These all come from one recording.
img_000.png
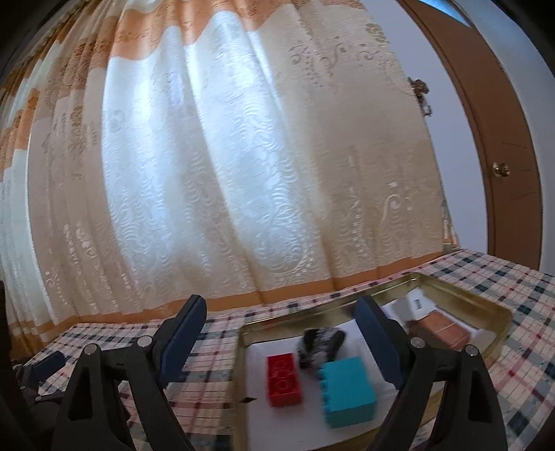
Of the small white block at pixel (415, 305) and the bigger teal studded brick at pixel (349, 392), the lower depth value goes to the bigger teal studded brick.
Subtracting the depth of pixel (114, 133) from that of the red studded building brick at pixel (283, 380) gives -5.8 inches.
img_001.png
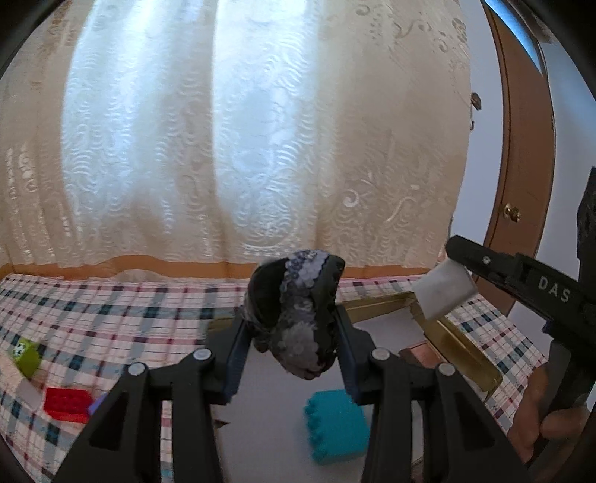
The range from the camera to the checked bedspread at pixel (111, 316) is 9.6 inches.
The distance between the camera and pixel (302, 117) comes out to 10.3 inches.
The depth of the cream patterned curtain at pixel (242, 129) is 10.5 inches.
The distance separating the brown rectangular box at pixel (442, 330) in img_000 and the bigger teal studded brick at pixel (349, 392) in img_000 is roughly 5.5 inches.
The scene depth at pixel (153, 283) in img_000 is 16.0 inches.
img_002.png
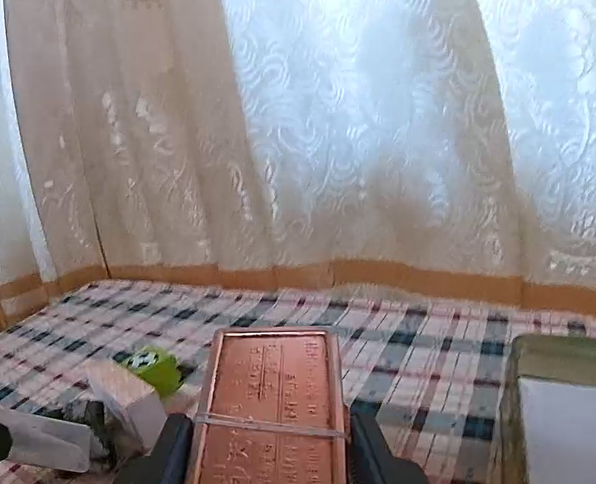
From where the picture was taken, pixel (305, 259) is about 19.2 inches away.
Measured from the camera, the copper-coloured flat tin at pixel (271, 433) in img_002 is 4.1 inches away.
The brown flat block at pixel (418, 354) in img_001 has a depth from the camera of 8.8 inches.
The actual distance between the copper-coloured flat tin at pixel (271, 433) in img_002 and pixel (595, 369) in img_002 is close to 10.5 inches.
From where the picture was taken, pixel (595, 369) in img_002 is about 9.5 inches away.
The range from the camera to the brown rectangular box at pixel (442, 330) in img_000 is 7.0 inches.
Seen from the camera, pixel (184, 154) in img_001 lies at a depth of 9.9 inches.
